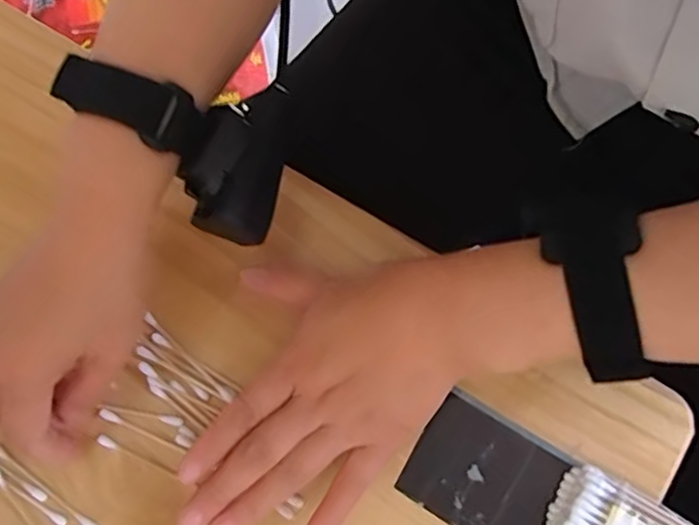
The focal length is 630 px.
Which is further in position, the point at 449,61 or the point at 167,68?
the point at 449,61

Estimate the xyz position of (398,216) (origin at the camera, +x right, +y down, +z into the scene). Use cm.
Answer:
(3.1, -3.1, 42.9)

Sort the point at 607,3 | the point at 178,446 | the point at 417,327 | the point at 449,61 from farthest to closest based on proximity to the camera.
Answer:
the point at 449,61
the point at 178,446
the point at 417,327
the point at 607,3

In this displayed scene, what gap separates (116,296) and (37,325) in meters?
0.03

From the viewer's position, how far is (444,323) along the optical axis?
277mm

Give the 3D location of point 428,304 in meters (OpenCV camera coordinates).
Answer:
(0.034, 0.019, 0.282)

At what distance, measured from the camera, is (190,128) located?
26.4 centimetres

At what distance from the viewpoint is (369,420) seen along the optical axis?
0.961 feet

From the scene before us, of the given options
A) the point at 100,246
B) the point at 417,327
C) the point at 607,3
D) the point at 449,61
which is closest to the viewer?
the point at 607,3

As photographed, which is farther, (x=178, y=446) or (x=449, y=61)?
(x=449, y=61)

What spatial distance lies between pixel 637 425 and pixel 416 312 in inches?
5.57

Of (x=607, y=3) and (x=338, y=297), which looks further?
(x=338, y=297)

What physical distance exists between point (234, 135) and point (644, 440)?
25.3 centimetres

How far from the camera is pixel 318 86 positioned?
1.409 feet

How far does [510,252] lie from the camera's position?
273 millimetres

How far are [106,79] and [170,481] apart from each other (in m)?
0.20

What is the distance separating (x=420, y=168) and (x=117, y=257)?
9.13 inches

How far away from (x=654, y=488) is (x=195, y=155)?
0.27 metres

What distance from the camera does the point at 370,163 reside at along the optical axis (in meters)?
0.43

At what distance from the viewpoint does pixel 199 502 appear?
0.951 ft

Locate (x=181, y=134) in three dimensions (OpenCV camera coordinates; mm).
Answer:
(-72, -54, 262)

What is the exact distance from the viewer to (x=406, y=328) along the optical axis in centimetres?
28.4

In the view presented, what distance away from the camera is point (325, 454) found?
0.970ft
